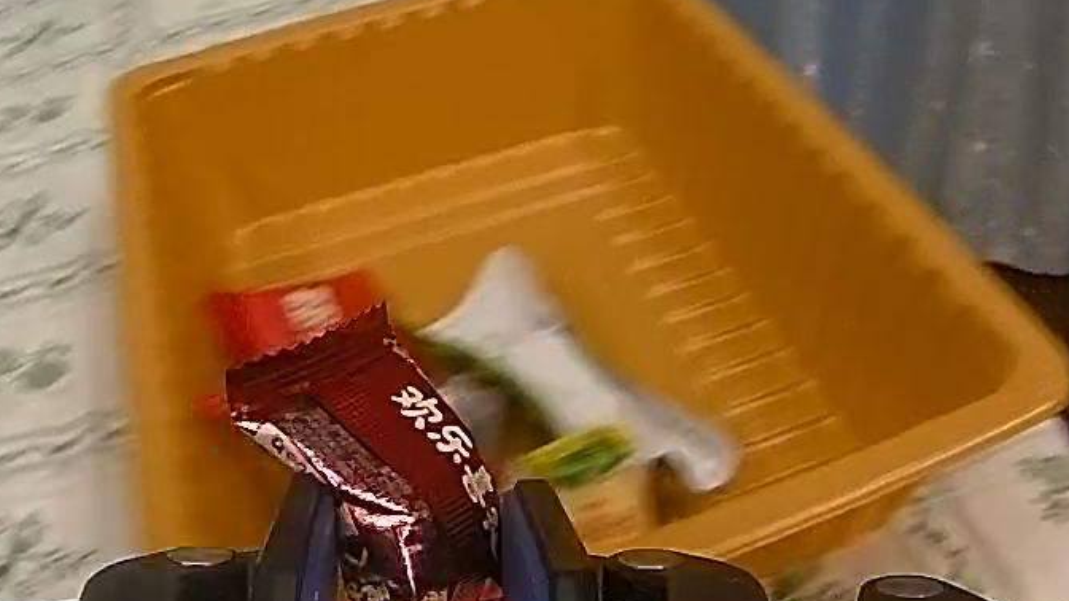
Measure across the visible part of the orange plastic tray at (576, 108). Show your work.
True size ≈ 23.1 cm
Edge pixels: (121, 273), (961, 246)
Apparent size = √((961 − 121)² + (273 − 246)²) = 840 px
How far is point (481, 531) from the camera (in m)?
0.138
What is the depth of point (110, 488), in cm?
35.4
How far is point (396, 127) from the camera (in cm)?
45.0
